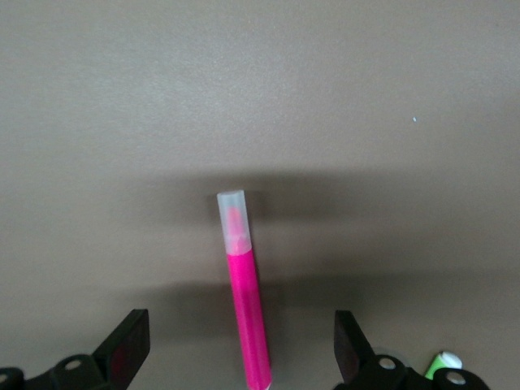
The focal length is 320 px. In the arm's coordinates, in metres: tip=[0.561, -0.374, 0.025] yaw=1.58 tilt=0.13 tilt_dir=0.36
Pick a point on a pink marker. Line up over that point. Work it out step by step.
Pink marker: at (244, 285)
Going straight down, the gripper lands at: (243, 292)
Gap right in the image ≈ 0.000 m
Gap up in the image ≈ 0.004 m
Image right, in the arm's axes = (cos(yaw), sin(yaw)) = (cos(1.58), sin(1.58)) = (-0.009, 1.000)
Image up, in the arm's axes = (-sin(yaw), cos(yaw)) = (-1.000, -0.009)
Move = gap right × image right + gap up × image up = 0.000 × (-0.009, 1.000) + 0.004 × (-1.000, -0.009) = (-0.004, 0.000) m
Goal = tip + move = (0.561, -0.374) + (-0.004, 0.000) = (0.557, -0.374) m
Length of the move = √((-0.004)² + 0.000²) = 0.004 m
Lined up before the move (within 0.02 m)? 0.004 < 0.02, so yes
